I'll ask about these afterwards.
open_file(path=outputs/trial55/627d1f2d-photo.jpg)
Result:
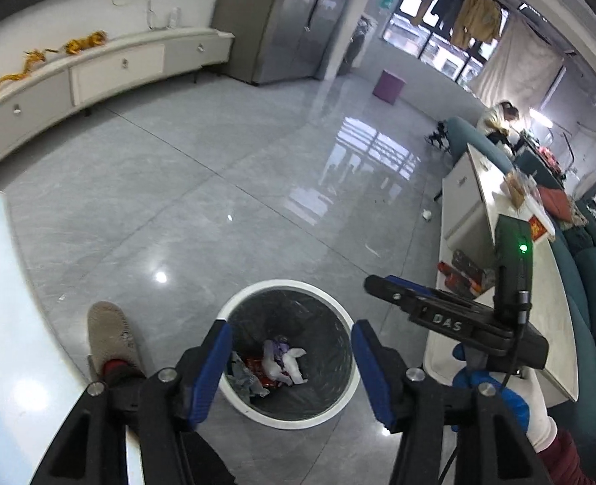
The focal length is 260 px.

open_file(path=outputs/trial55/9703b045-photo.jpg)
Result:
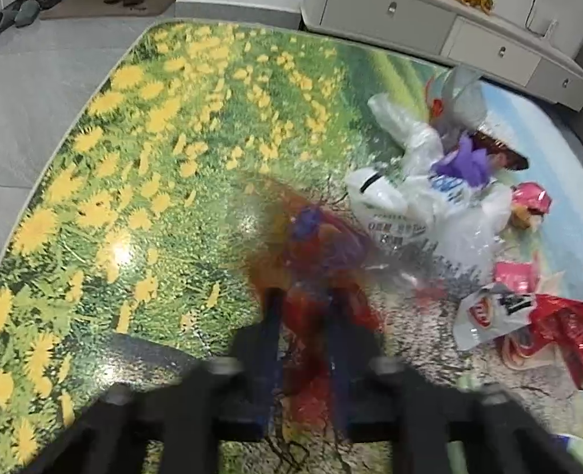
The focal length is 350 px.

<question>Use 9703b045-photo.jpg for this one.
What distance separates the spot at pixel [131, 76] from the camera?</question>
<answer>~10.7 inches</answer>
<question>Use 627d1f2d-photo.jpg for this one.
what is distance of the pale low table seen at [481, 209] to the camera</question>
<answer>~28.8 inches</answer>
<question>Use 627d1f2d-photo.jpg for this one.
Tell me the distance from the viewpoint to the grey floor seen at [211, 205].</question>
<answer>~33.6 inches</answer>
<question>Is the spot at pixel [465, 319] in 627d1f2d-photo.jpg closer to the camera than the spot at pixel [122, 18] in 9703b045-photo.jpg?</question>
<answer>yes</answer>
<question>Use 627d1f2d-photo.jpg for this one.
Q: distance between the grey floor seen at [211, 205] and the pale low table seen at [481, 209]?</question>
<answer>~37.1 inches</answer>
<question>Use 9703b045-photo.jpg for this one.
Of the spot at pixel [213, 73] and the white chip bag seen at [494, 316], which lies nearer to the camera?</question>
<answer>the white chip bag seen at [494, 316]</answer>
